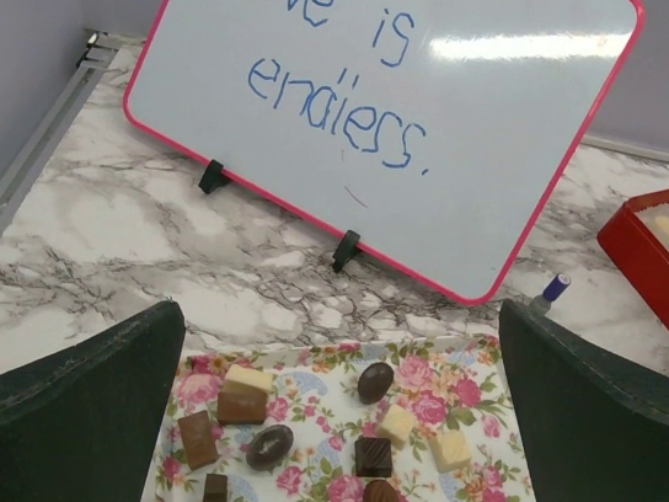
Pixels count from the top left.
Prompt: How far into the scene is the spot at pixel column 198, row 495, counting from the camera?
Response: 369 millimeters.

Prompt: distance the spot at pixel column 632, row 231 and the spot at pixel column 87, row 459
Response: Roughly 593 millimeters.

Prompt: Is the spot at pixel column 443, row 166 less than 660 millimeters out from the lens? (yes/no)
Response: yes

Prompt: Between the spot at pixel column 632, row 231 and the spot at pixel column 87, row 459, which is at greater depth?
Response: The spot at pixel column 632, row 231.

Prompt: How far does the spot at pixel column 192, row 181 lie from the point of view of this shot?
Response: About 550 millimeters.

